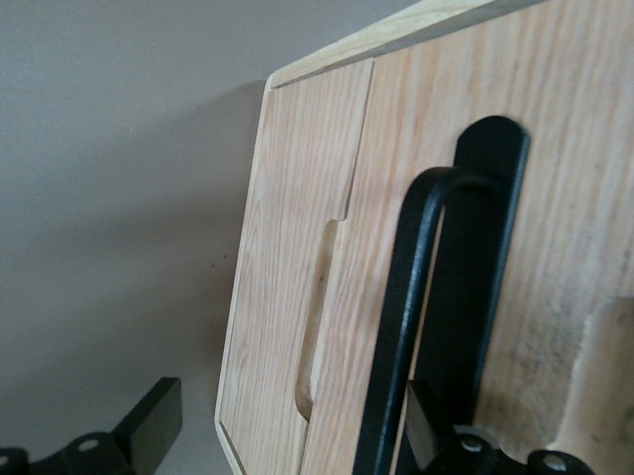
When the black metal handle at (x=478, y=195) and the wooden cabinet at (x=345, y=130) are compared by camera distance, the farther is the wooden cabinet.
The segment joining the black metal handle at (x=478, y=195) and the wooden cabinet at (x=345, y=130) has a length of 109 millimetres.
